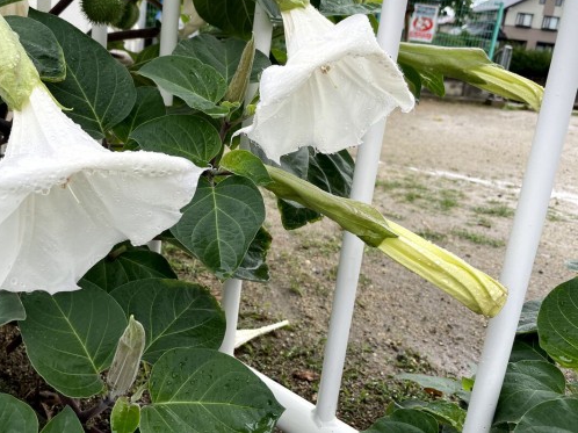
[request] Is the vertical fence post @ <252, 88> less than 40 cm away from where the picture was taken?
[reply] no
[request] between the large green leaf @ <89, 80> and the white trumpet-shaped flower @ <58, 206> which is further from camera
[reply] the large green leaf
[request] What is the distance between the spot at <544, 323> and the white trumpet-shaped flower @ <58, 206>, measured point to point? Round it.
[reply] approximately 26 cm
[request] Estimate the distance that separates the large green leaf @ <89, 80> and the spot at <143, 294>. Round it.
[reply] approximately 12 cm
[request] How far off is the spot at <212, 89> from whoever took this picture? Round it.
[reply] approximately 55 cm
[request] Say the depth of the spot at <120, 225>. Round it.
[reply] approximately 48 cm
